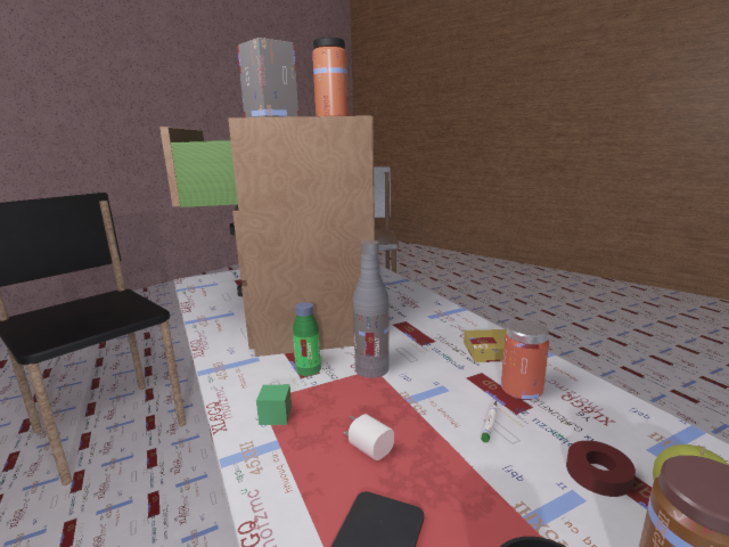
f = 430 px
The block at (273, 405) appears at a camera distance of 60.6 centimetres.
Measured point to point, the box at (268, 79) and the block at (273, 405) are 53.1 centimetres apart.
Along the optical axis, pixel (349, 137) is offset behind pixel (718, 484) by 40.2 centimetres.
